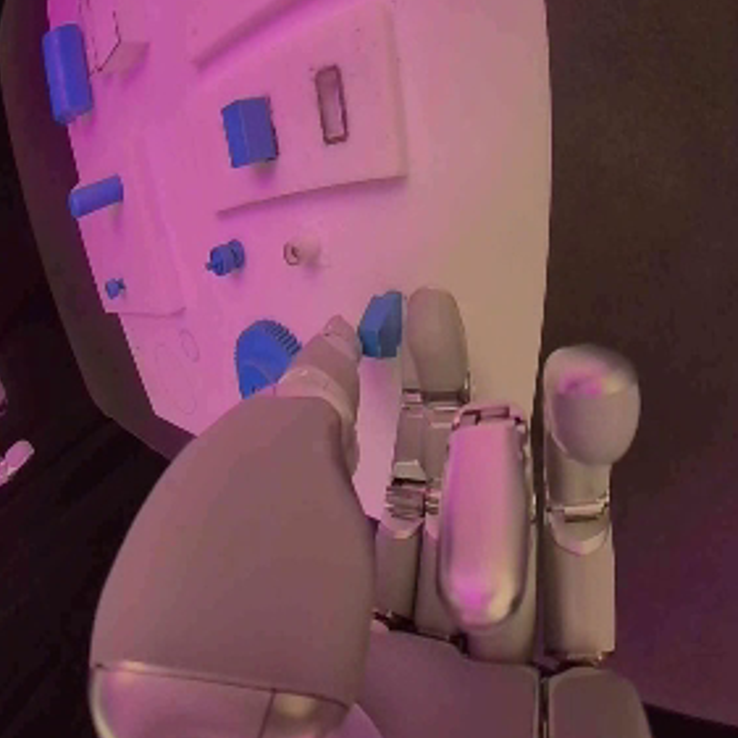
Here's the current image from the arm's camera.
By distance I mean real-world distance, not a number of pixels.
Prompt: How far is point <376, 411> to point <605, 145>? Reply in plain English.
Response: Just about 14 cm.

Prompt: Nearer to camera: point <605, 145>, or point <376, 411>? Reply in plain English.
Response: I'd say point <605, 145>.

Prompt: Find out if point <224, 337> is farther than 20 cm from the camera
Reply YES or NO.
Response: YES

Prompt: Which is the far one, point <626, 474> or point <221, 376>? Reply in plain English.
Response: My answer is point <221, 376>.

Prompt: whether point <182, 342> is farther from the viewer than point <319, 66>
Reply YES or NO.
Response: YES

